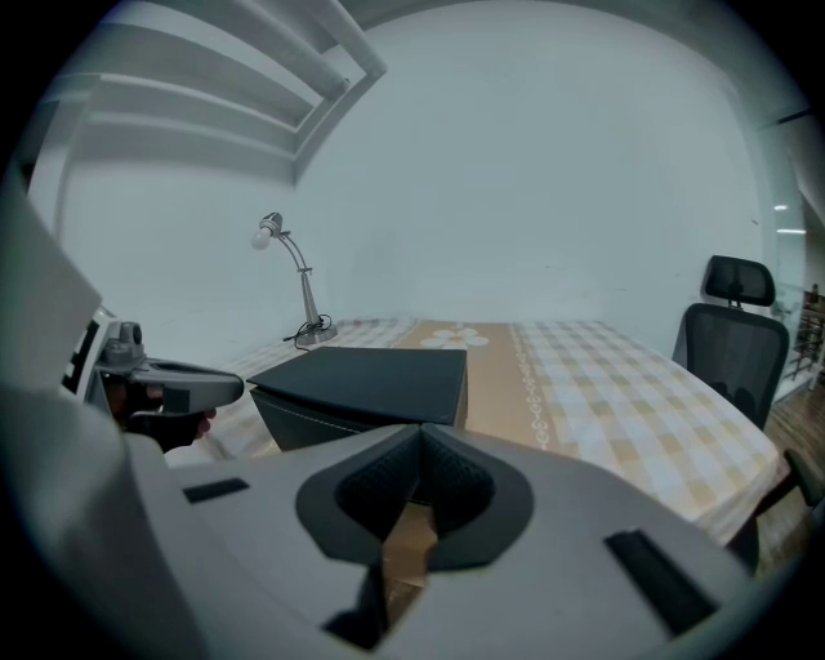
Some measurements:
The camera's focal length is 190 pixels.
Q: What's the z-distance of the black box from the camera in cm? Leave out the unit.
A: 12.5
